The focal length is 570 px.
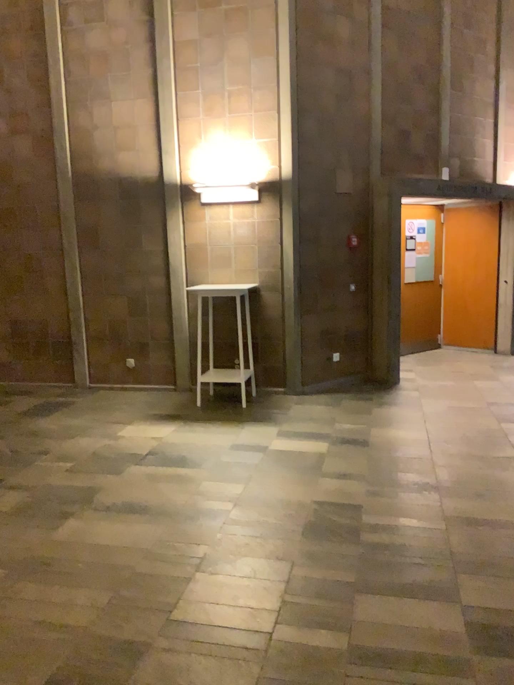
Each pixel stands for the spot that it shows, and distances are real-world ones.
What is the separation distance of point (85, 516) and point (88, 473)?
68 centimetres

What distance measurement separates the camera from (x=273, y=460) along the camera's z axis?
415cm

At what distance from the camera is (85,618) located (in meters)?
2.39

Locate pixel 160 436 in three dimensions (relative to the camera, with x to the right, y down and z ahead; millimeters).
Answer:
(-792, 842, 4734)

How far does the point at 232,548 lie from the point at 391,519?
0.93m

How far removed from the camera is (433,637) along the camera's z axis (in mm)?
2238

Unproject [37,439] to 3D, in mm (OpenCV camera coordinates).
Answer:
(-1836, 874, 4785)

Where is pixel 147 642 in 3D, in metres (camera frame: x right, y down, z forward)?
(-0.42, 1.20, 2.22)

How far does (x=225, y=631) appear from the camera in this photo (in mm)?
2291

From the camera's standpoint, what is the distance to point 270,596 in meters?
2.53

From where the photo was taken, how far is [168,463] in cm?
412

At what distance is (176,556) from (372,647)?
108cm

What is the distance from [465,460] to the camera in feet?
13.3

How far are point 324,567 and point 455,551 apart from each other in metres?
0.68

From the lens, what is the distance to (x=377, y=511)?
3318 millimetres

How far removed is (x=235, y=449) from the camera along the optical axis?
14.4ft
